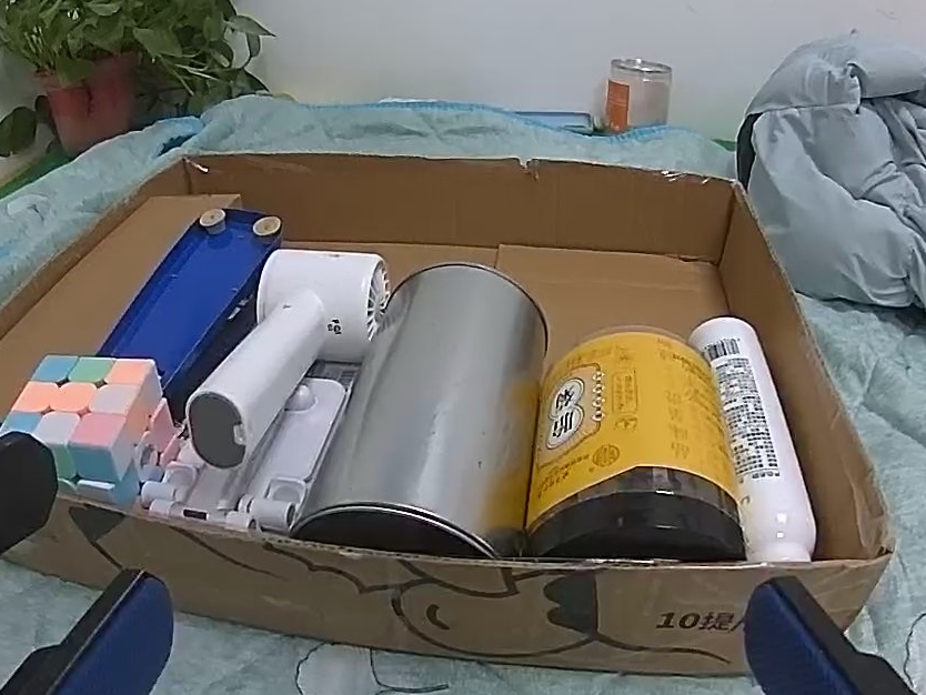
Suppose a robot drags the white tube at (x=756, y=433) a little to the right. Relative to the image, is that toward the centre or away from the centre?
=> away from the centre
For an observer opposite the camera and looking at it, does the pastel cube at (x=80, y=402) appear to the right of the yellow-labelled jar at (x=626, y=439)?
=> yes
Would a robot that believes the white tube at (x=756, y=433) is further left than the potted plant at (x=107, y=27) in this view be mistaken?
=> yes
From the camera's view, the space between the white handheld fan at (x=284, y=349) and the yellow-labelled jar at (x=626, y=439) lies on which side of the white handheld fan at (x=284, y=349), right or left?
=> right
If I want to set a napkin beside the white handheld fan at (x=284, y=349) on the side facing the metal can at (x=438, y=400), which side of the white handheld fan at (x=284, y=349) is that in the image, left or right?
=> right
